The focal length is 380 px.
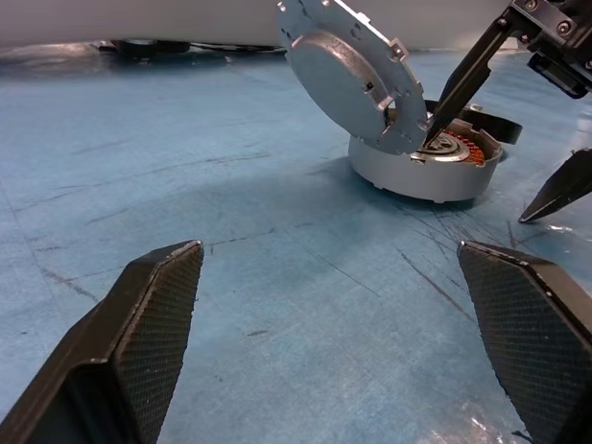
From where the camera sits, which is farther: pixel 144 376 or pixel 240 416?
pixel 240 416

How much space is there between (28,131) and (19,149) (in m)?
0.033

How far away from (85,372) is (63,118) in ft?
0.999

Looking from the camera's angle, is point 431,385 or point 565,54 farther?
point 565,54

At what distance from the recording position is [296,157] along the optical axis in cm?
27.1

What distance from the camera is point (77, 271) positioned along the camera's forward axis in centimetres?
15.2

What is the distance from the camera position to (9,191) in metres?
0.200

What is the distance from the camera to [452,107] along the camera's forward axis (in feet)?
0.663

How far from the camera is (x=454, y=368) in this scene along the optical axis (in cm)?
12.9

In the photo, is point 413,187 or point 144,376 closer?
point 144,376

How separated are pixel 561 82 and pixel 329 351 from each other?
190 mm

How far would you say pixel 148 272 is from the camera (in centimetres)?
7.7

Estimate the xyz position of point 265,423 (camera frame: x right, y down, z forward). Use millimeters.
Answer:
(-9, 59, 108)

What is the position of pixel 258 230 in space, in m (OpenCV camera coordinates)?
(-0.019, 0.005, 0.189)

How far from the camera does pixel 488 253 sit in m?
0.090

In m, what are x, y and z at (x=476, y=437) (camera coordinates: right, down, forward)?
(0.054, 0.065, 0.110)

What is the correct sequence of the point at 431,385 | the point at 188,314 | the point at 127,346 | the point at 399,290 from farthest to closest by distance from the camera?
1. the point at 399,290
2. the point at 431,385
3. the point at 188,314
4. the point at 127,346

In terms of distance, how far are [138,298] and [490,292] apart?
0.255 ft

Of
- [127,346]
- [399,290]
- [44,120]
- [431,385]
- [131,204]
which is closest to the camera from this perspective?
[127,346]

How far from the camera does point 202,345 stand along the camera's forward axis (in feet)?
0.421

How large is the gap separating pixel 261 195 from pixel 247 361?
4.46 inches

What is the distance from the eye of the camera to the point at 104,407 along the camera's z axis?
0.198 ft
